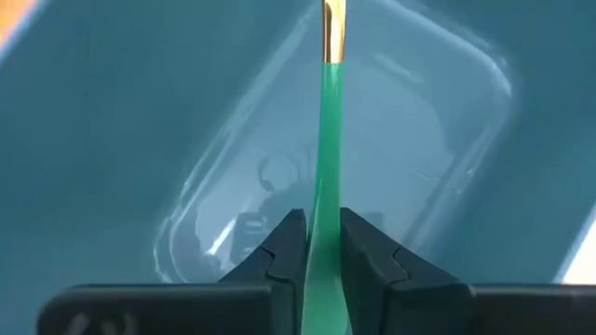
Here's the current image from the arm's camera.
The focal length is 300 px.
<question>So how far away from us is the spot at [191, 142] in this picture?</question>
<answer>~174 mm</answer>
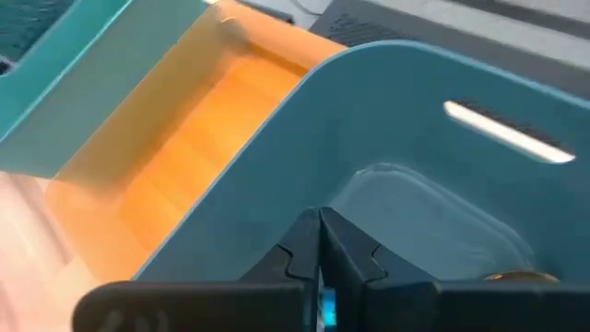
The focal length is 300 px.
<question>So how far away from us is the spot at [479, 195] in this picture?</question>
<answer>~208 mm</answer>
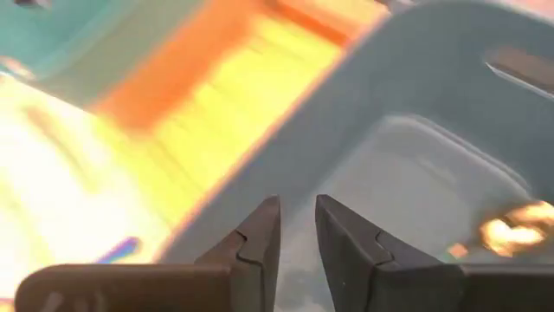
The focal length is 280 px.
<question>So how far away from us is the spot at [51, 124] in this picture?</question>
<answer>~374 mm</answer>
